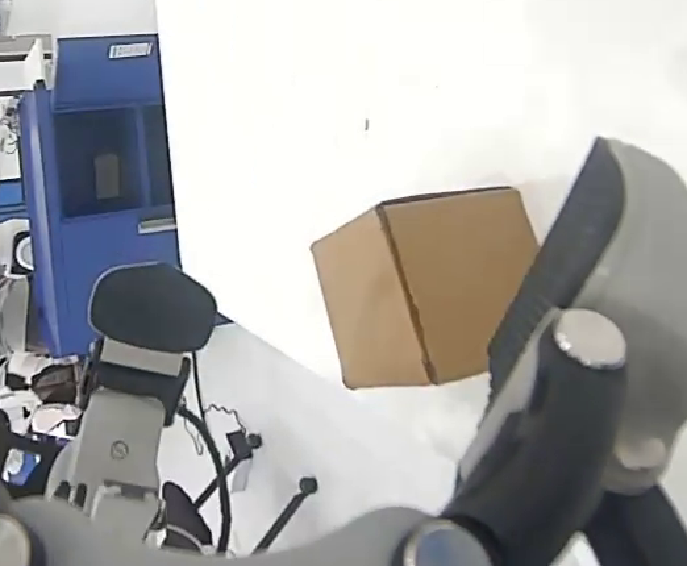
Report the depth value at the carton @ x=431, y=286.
312 millimeters.

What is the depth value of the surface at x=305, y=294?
563 millimeters.

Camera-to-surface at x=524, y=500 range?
74 millimeters.

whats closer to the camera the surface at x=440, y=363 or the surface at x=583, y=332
The surface at x=583, y=332.

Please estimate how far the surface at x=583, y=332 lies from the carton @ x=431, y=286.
230 millimeters.

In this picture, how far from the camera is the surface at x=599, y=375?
80 millimeters.

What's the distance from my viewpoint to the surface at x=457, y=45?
356 millimeters.

